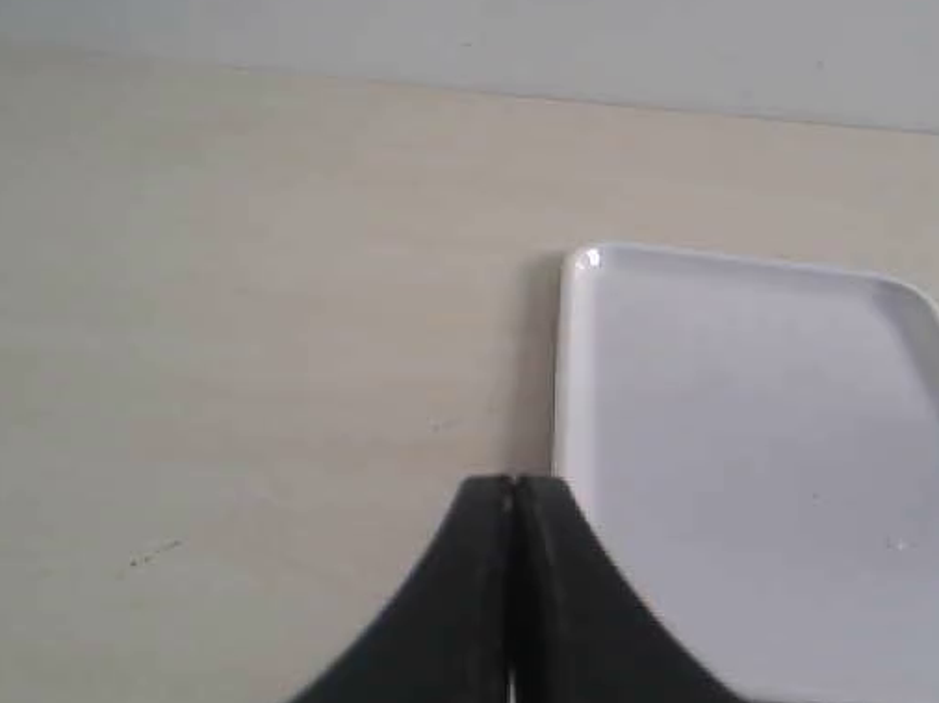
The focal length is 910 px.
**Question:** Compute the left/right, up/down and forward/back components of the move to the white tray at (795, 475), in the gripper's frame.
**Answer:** Move the gripper 0.115 meters to the right, 0.128 meters down and 0.228 meters forward.

